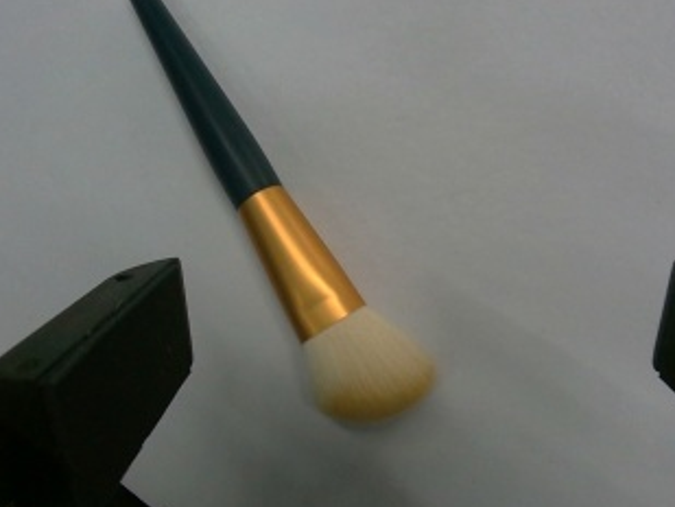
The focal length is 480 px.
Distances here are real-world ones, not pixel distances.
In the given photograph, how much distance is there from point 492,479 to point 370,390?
0.171ft

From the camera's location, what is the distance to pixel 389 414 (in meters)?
0.134

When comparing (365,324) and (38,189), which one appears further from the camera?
(38,189)

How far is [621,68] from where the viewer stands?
0.504ft

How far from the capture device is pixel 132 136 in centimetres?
17.4

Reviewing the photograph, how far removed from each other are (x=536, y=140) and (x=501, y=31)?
4.1cm

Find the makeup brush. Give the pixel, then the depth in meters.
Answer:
(285, 226), 0.145 meters

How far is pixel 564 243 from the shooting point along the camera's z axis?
14.9cm

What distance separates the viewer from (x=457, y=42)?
162 millimetres

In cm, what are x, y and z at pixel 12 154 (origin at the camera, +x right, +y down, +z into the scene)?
(-11.6, -3.6, 17.9)

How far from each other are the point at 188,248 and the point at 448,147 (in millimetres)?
94

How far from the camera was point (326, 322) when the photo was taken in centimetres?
13.9

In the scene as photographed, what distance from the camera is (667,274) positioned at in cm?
14.3

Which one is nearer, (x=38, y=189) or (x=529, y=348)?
(x=529, y=348)

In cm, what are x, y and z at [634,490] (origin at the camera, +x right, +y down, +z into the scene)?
(9.1, 7.2, 13.7)

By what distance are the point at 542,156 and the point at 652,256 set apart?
0.048 m

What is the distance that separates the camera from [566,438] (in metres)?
0.141
